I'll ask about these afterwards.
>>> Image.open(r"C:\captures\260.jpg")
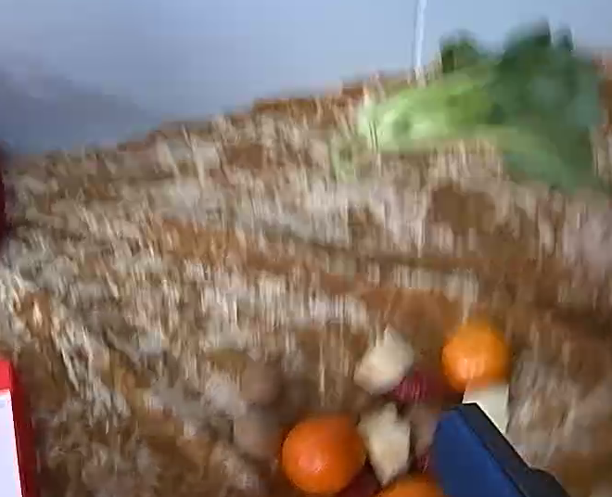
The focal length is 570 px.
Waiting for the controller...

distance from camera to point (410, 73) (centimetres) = 46.4
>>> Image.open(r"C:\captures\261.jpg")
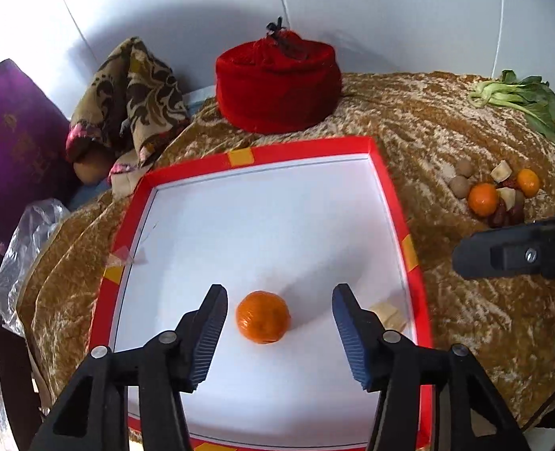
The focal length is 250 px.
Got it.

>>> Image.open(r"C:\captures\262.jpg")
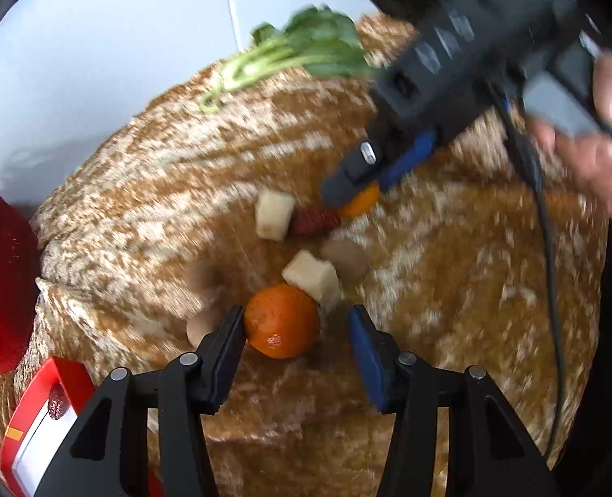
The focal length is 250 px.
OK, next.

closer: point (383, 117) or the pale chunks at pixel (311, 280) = point (383, 117)
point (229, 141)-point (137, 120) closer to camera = point (229, 141)
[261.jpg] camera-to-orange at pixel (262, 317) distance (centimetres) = 14.3
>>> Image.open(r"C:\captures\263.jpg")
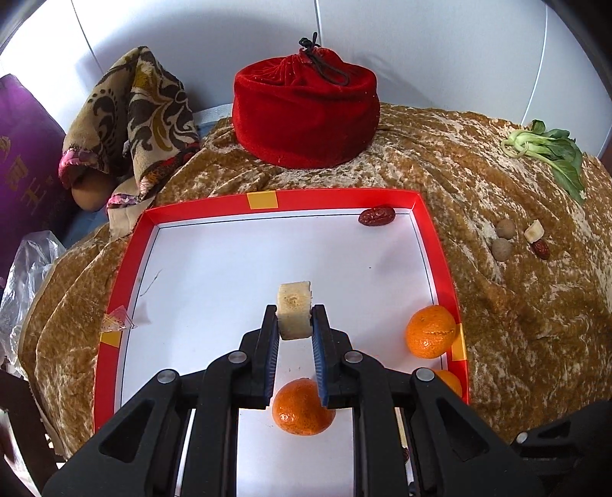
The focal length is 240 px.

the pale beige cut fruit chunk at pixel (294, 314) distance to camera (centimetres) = 10.9
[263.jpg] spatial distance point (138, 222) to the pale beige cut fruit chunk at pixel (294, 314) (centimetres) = 18.7
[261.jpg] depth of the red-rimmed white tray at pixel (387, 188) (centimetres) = 19.4
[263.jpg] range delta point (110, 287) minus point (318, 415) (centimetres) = 8.4
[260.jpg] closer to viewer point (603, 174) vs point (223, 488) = point (223, 488)
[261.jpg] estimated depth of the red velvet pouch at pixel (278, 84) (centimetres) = 23.8
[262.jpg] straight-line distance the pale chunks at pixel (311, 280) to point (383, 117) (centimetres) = 7.5
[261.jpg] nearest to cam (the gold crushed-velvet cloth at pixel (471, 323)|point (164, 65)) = gold crushed-velvet cloth at pixel (471, 323)
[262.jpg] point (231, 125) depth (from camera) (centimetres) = 18.4
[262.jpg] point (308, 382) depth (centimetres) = 10.0
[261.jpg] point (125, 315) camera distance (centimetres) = 19.1
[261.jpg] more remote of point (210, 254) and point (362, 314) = point (210, 254)
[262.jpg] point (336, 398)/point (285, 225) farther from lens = point (285, 225)
